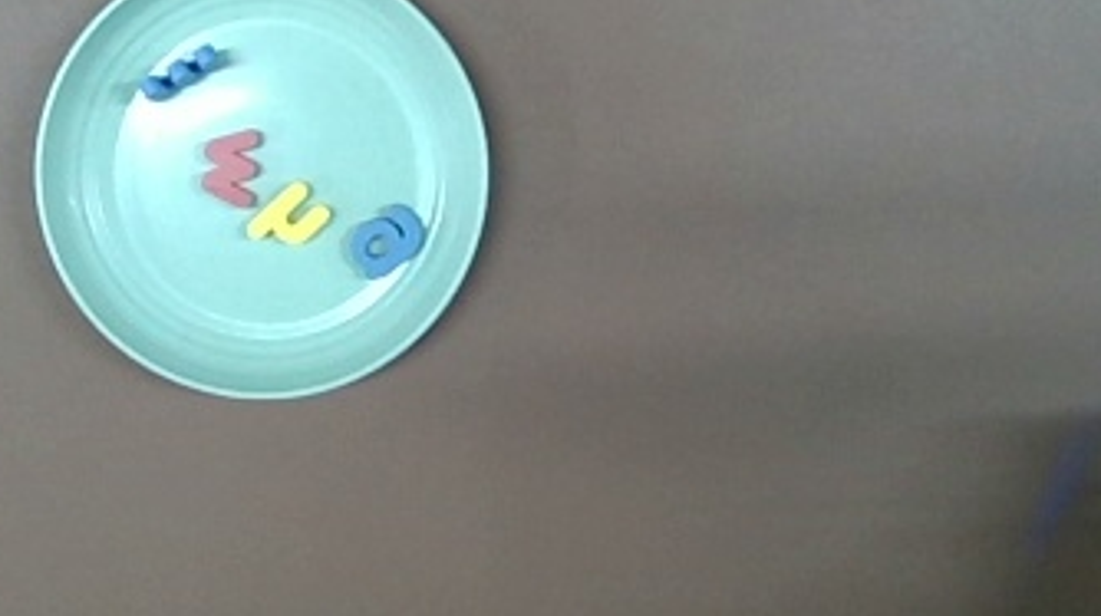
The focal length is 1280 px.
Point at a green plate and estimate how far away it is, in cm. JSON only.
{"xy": [331, 67], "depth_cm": 57.8}
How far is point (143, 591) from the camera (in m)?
0.605
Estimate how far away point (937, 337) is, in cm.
59.9
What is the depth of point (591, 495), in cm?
60.3
